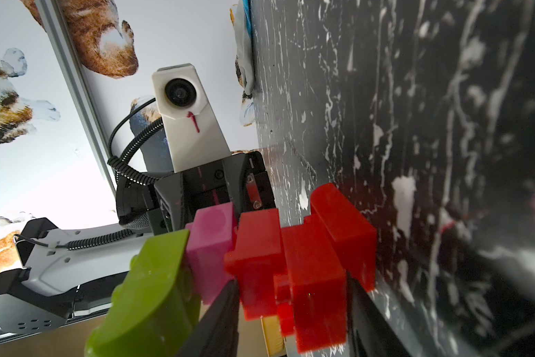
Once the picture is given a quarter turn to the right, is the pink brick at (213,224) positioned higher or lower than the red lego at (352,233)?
Higher

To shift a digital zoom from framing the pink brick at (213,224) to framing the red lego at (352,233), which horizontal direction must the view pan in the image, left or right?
Right

